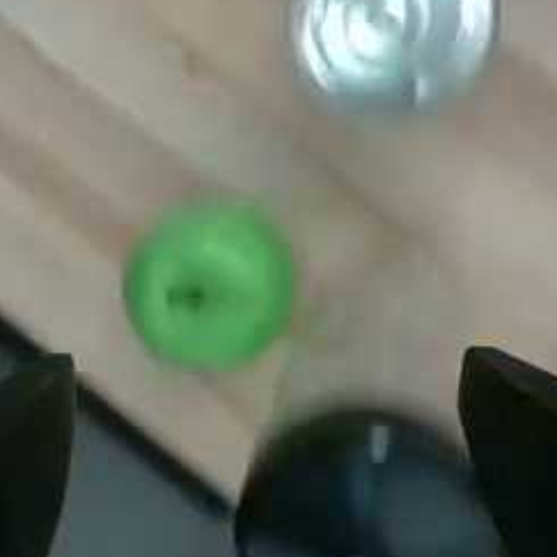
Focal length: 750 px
Q: Can I get the width of the green apple?
A. 4.5cm B. 13.3cm C. 7.7cm D. 2.6cm
A: C. 7.7cm
Q: Quick one: depth of the tin can?
A. 29.7cm B. 49.3cm C. 17.8cm
A: A. 29.7cm
Q: How far off is the dark-capped jar from whoever took this picture?
A. 38.5cm B. 17.6cm C. 8.1cm
A: B. 17.6cm
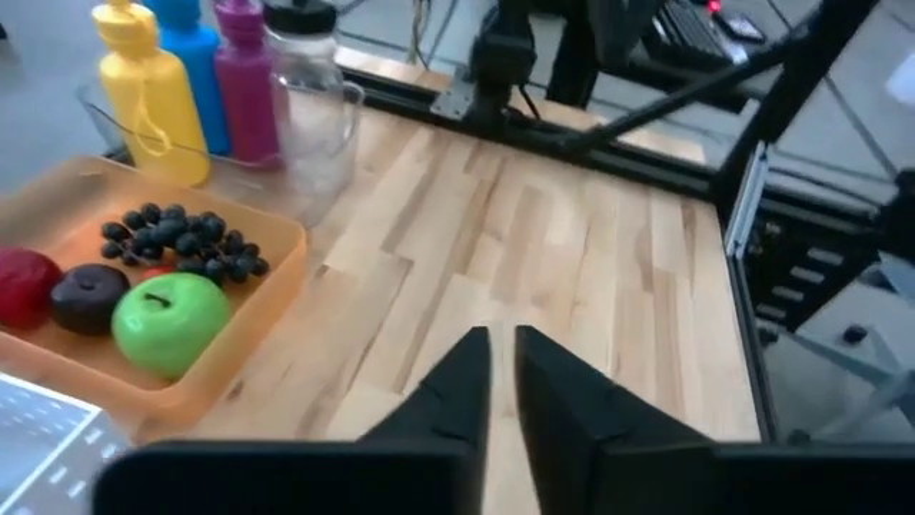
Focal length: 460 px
Q: Quick one: depth of the green apple?
A. 33.4cm B. 17.5cm
A: A. 33.4cm
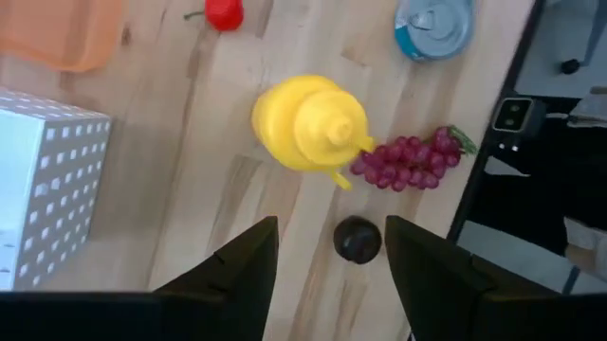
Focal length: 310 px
Q: Quick one: depth of the dark plum?
A. 60.8cm B. 104.7cm C. 180.1cm D. 35.3cm
A: D. 35.3cm
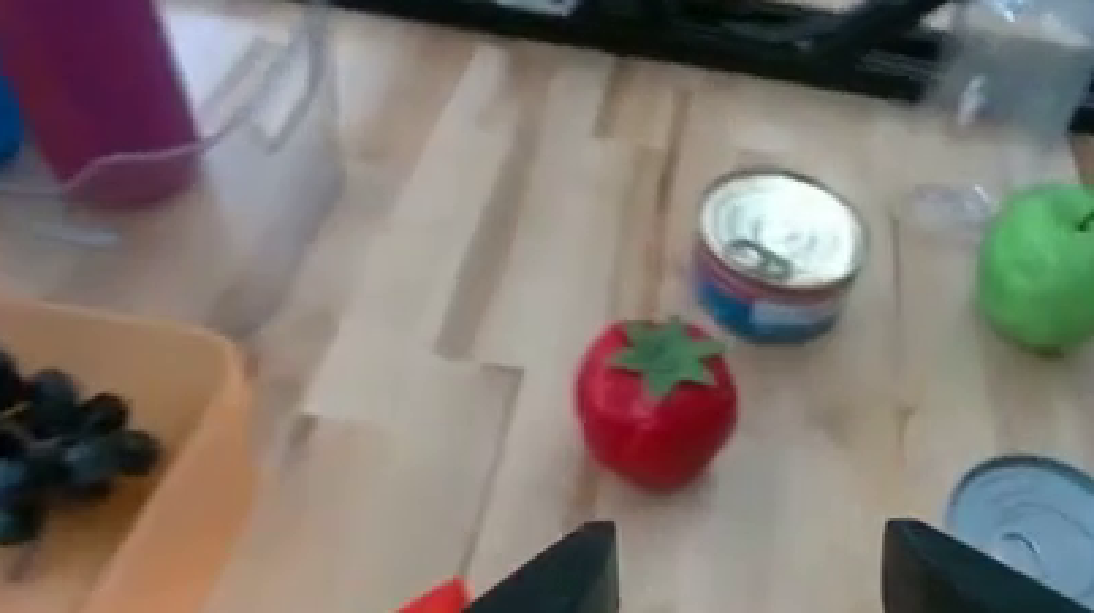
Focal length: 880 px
Q: Quick one: depth of the red plastic tomato?
A. 32.8cm B. 129.6cm C. 65.2cm
A: A. 32.8cm
